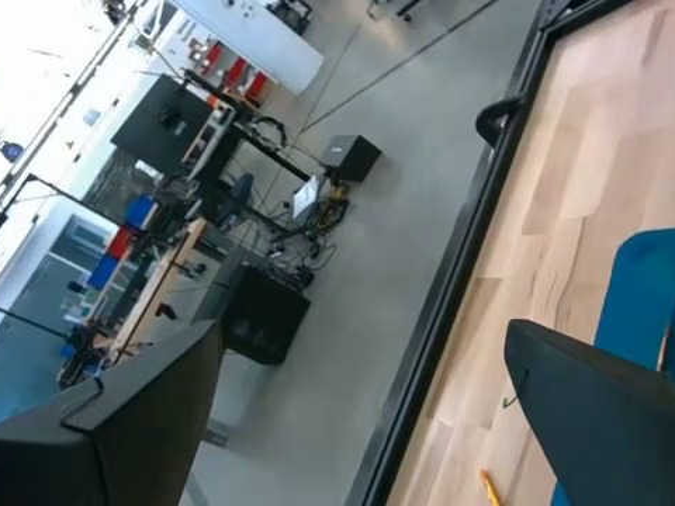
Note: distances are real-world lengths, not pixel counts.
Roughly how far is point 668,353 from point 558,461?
1.070 ft

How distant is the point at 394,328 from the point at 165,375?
7.091 ft

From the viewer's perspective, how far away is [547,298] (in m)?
0.455

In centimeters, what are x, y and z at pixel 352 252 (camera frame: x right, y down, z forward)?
(9.3, -0.4, 297.0)

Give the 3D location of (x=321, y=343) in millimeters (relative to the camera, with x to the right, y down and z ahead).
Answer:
(-97, 532, 2669)

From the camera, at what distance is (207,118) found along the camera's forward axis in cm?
326.3

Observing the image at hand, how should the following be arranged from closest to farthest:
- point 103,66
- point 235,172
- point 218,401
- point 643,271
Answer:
1. point 643,271
2. point 218,401
3. point 235,172
4. point 103,66

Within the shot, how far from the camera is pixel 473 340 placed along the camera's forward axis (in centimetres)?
50.4

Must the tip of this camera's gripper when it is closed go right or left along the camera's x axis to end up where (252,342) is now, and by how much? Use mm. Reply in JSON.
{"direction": "left", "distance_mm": 540}

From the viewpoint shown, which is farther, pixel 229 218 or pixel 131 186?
pixel 131 186

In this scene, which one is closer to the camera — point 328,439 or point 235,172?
point 328,439

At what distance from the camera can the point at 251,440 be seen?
2.713 metres

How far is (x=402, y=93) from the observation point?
366.5 cm

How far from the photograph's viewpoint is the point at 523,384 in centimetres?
9.9

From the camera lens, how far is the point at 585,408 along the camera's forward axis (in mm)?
80

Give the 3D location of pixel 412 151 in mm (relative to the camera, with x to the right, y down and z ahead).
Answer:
(492, -670, 3024)

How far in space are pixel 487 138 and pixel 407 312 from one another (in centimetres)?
157.0

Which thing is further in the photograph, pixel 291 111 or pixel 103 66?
pixel 291 111

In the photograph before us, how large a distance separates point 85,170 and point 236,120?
80.02 inches

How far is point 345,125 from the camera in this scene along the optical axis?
427.8cm

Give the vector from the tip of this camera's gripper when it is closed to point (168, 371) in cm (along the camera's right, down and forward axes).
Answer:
(-3.6, 0.0, -3.2)

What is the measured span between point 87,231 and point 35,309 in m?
0.873

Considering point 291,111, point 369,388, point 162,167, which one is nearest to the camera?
point 369,388

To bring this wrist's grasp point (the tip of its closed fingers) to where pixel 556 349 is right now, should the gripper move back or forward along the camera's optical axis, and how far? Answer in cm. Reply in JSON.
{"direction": "back", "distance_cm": 2.1}

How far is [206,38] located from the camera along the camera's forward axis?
4.989 meters

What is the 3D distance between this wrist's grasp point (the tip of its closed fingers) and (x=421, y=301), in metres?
2.072

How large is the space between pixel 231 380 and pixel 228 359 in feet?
0.898
